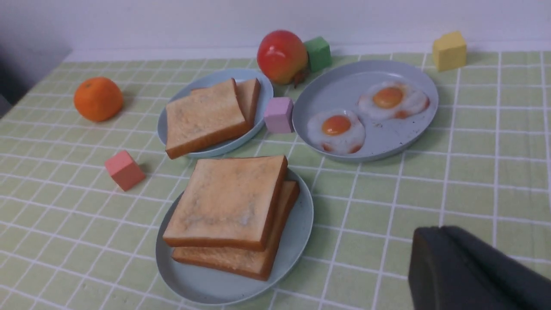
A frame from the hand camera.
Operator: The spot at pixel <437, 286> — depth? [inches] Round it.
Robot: 3
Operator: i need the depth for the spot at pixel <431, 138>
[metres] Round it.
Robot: 0.47
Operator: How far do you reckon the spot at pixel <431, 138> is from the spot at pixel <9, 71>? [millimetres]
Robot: 1129
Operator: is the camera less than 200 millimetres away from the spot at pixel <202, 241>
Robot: No.
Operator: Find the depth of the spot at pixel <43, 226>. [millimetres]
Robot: 549
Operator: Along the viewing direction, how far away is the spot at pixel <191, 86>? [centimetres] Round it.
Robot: 65
